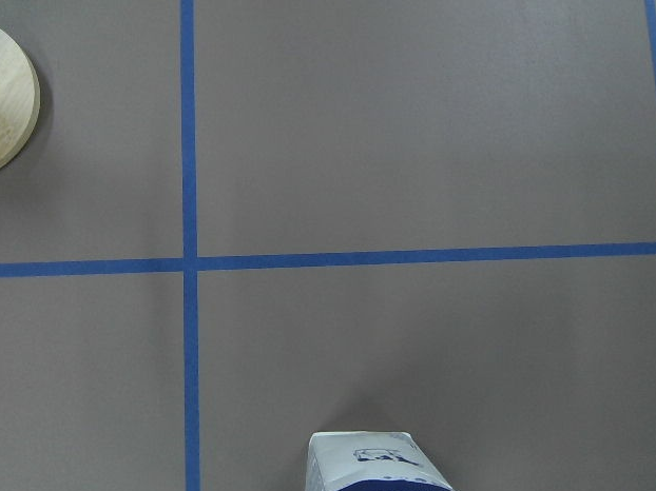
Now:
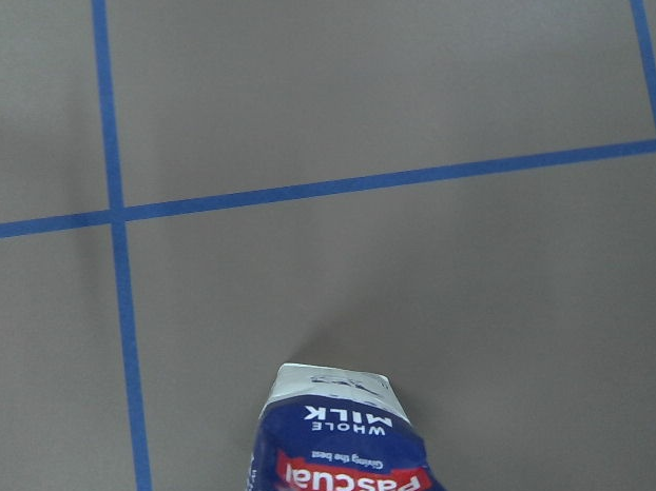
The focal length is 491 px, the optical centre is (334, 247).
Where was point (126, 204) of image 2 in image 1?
[198, 254]
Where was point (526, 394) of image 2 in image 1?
[546, 461]
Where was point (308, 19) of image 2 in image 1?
[381, 100]
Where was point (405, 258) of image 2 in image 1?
[450, 328]
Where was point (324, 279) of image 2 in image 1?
[376, 341]
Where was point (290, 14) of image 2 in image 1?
[366, 93]
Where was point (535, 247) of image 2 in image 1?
[564, 328]
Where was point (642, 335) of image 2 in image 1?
[648, 415]
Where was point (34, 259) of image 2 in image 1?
[106, 298]
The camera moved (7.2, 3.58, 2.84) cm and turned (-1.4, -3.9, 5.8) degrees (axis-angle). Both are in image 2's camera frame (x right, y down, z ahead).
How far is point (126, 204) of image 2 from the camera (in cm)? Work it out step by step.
Match in image 1: (198, 254)
Lens distortion: small
With the camera's turn undone = (198, 254) rotated by (1.4, 3.9, -5.8) degrees = (234, 254)
Shift in x = 234 − 126 = 108 px
Pixels from centre = 234 − 334 = -100 px
Depth = (focal length × move right − pixels from centre × move ahead) / shift = (491 × 7.2 − (-100) × 2.84) / 108 = (3535.2 − (-284)) / 108 = 3819.2 / 108 = 35.4 cm
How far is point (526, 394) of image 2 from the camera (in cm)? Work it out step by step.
Match in image 1: (546, 461)
Lens distortion: small
With the camera's turn undone = (546, 461) rotated by (1.4, 3.9, -5.8) degrees = (605, 429)
Shift in x = 605 − 526 = 79 px
Pixels from centre = 605 − 334 = 271 px
Depth = (focal length × move right − pixels from centre × move ahead) / shift = (491 × 7.2 − 271 × 2.84) / 79 = (3535.2 − 769.64) / 79 = 2765.56 / 79 = 35.0 cm
